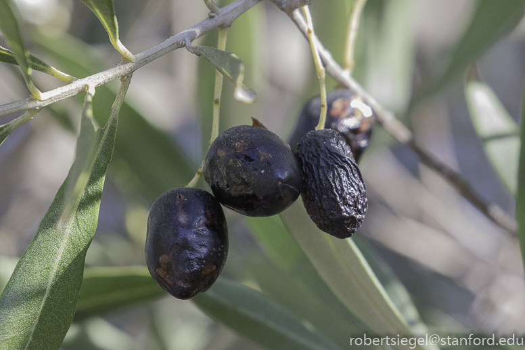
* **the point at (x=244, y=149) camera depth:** 8.6 centimetres
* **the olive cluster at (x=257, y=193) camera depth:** 8.5 centimetres
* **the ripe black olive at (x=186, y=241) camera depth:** 8.5 centimetres
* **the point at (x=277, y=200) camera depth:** 8.6 centimetres
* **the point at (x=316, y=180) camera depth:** 8.9 centimetres
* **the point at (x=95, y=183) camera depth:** 8.5 centimetres
